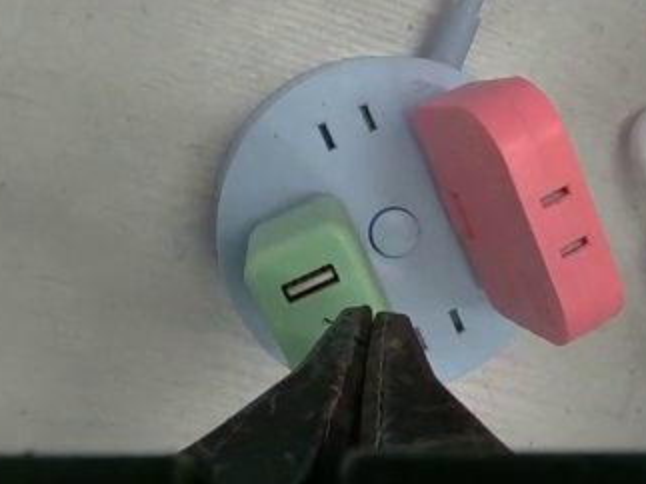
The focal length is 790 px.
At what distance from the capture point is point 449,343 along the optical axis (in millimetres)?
235

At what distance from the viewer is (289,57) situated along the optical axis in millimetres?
243

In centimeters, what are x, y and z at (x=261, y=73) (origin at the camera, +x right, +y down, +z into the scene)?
(-1.8, -5.2, 24.3)

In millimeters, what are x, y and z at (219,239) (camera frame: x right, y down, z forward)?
(-29, -1, 226)

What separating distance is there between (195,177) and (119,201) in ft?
0.08

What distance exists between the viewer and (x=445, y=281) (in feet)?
0.76

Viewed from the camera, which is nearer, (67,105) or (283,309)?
(283,309)

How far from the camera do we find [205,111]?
0.24 meters

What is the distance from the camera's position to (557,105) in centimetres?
25.5

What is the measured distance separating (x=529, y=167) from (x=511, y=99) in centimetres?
1.6

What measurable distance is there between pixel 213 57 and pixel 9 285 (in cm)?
9.2

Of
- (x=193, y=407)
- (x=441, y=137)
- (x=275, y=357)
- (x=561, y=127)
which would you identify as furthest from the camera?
(x=193, y=407)

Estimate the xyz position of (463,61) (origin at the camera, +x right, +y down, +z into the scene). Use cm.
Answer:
(4.5, -5.8, 24.7)

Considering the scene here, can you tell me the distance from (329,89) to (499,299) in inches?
2.94

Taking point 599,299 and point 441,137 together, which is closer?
point 599,299

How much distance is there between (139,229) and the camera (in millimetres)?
247

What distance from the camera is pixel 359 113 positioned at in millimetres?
218

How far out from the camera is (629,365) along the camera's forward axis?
275 millimetres

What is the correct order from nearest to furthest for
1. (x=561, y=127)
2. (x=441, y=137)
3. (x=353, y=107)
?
(x=561, y=127) < (x=441, y=137) < (x=353, y=107)

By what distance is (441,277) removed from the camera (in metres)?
0.23

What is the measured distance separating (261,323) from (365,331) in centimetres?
10.6

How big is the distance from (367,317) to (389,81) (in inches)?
3.80

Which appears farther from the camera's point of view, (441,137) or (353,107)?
(353,107)
